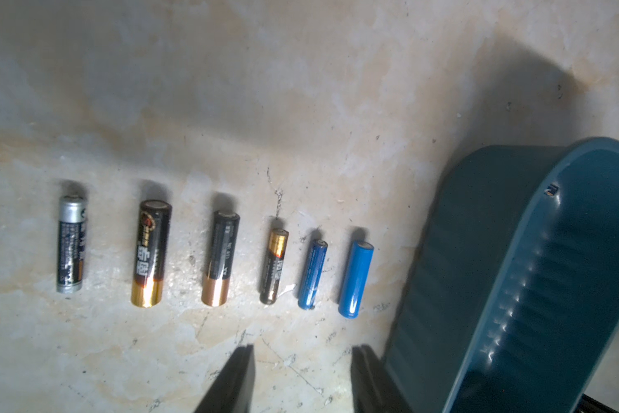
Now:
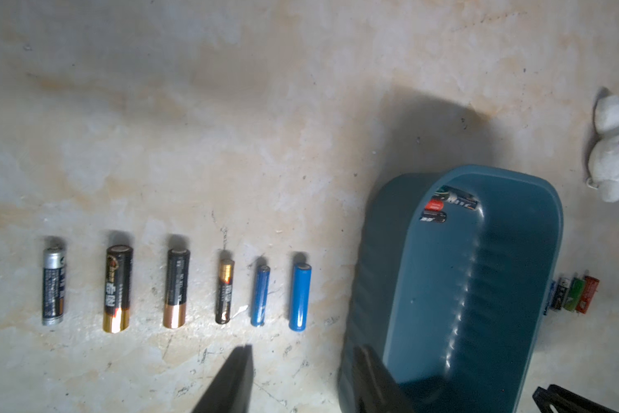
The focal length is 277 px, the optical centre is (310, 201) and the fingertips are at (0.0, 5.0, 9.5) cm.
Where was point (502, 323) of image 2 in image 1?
[564, 324]
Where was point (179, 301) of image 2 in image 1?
[223, 275]
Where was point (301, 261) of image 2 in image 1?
[359, 238]
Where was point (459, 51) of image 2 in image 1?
out of view
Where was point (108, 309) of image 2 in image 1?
[138, 278]
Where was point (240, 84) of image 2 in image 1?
[320, 2]
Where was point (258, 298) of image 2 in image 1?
[310, 278]
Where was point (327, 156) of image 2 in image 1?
[407, 113]
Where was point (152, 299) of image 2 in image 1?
[189, 269]
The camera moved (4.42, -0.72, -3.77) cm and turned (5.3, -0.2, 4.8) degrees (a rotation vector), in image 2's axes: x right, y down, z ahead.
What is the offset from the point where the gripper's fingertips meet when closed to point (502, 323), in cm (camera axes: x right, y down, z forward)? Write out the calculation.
Match in image 1: (564, 324)
Lens distortion: small
Without the rotation = (564, 324) rotated by (-5.3, 0.2, -4.8) degrees = (588, 333)
Disparity in x = 588 - 502 = 86 px
Pixels from centre = 588 - 310 = 278 px
Depth = (focal length · move right - pixels from centre · move ahead) / disparity = (277 · 4.42 - 278 · (-3.77)) / 86 = (1224.34 - (-1048.06)) / 86 = 2272.4 / 86 = 26.4 cm
Right of the camera ≈ 18.3 cm
Down from the camera ≈ 10.8 cm
Offset = (right, down, depth) - fingertips = (18.3, 10.8, 26.4) - (0.0, 5.0, 9.5) = (18.3, 5.8, 16.9) cm
Between the fingers? no
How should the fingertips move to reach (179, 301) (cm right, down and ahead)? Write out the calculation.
Match in image 1: (223, 275)
Lens distortion: small
Without the rotation = (223, 275) rotated by (-5.3, 0.2, -4.8) degrees = (229, 310)
Disparity in x = 229 - 179 = 50 px
Pixels from centre = 229 - 310 = -81 px
Depth = (focal length · move right - pixels from centre · move ahead) / disparity = (277 · 4.42 - (-81) · (-3.77)) / 50 = (1224.34 - 305.37) / 50 = 918.97 / 50 = 18.4 cm
Right of the camera ≈ -8.6 cm
Down from the camera ≈ 6.1 cm
Offset = (right, down, depth) - fingertips = (-8.6, 6.1, 18.4) - (0.0, 5.0, 9.5) = (-8.6, 1.1, 8.9) cm
Between the fingers? no
